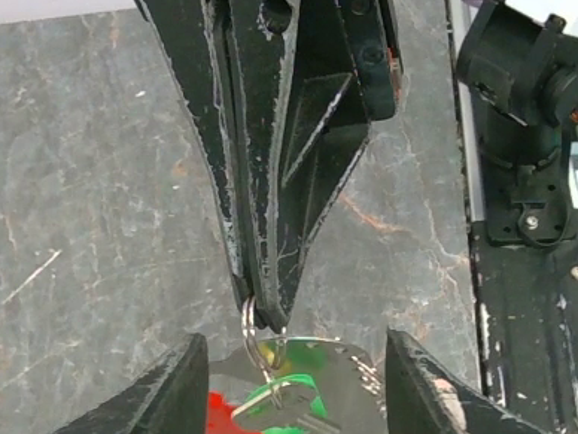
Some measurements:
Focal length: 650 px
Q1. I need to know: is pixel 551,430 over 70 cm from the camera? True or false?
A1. False.

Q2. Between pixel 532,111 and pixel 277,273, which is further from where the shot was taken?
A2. Pixel 532,111 is farther.

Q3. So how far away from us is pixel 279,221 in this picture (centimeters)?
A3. Roughly 17.6 cm from the viewpoint.

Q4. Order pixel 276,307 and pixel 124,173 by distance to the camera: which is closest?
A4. It's pixel 276,307.

